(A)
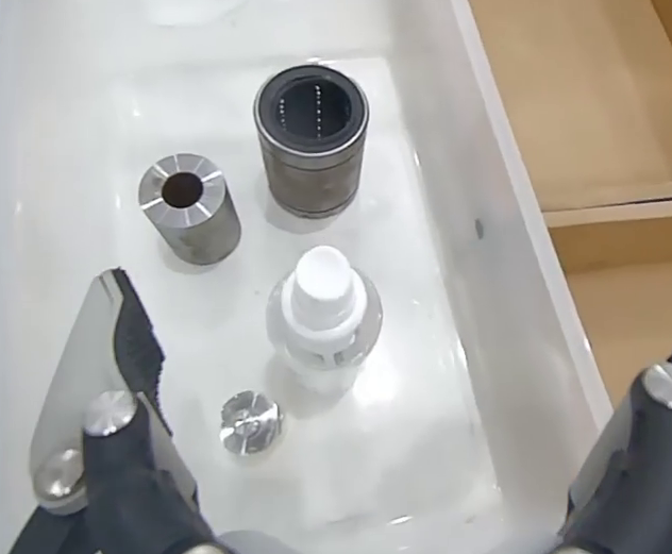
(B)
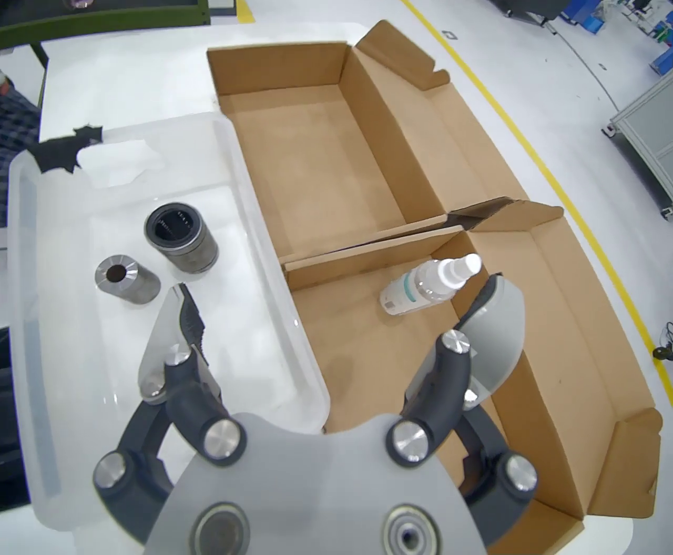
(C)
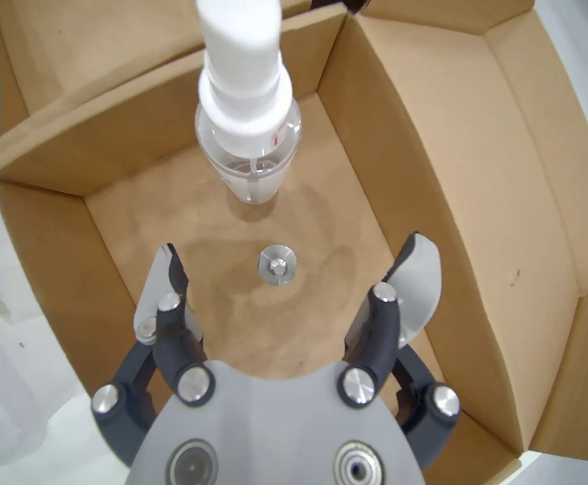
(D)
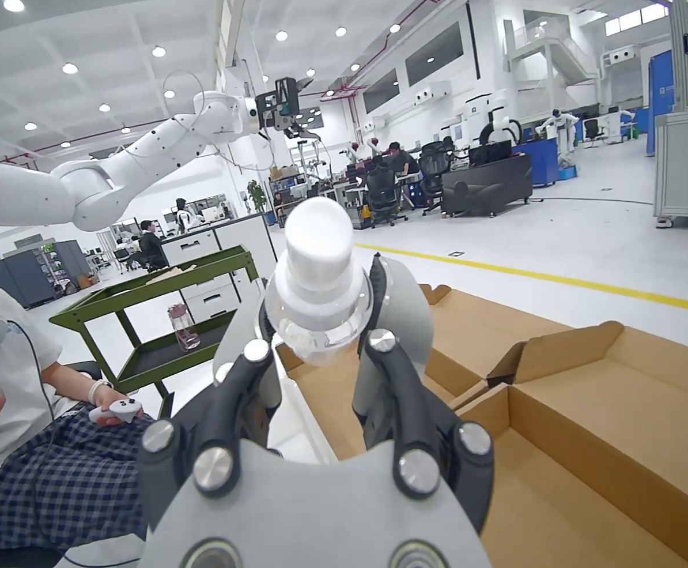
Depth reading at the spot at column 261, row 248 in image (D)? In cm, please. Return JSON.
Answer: {"value_cm": 221.8}
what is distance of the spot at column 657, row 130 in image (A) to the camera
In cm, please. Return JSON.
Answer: {"value_cm": 30.7}
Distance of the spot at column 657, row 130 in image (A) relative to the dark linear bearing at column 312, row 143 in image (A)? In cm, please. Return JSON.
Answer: {"value_cm": 24.5}
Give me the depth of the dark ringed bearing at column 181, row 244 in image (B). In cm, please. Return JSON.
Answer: {"value_cm": 22.5}
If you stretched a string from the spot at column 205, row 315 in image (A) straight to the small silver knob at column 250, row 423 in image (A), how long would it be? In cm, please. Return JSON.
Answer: {"value_cm": 7.8}
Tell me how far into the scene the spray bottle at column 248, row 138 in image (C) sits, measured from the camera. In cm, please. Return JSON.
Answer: {"value_cm": 6.6}
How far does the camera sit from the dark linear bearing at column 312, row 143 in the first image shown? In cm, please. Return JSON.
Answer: {"value_cm": 22.3}
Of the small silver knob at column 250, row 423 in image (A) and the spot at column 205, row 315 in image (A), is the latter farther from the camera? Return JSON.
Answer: {"value": true}
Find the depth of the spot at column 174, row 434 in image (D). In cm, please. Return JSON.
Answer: {"value_cm": 6.6}
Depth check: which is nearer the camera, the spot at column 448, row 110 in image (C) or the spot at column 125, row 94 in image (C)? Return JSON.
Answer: {"value": "spot at column 125, row 94 in image (C)"}
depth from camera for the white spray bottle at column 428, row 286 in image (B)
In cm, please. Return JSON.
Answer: {"value_cm": 21.7}
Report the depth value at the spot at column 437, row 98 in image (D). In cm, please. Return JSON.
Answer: {"value_cm": 608.0}
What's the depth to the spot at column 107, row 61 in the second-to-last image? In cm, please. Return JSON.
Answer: {"value_cm": 16.4}
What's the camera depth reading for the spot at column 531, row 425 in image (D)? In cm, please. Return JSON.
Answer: {"value_cm": 31.8}
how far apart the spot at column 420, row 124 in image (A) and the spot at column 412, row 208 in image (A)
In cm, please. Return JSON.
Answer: {"value_cm": 5.3}
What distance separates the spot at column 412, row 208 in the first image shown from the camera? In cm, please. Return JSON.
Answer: {"value_cm": 29.3}
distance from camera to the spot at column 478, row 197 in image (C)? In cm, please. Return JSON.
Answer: {"value_cm": 13.4}
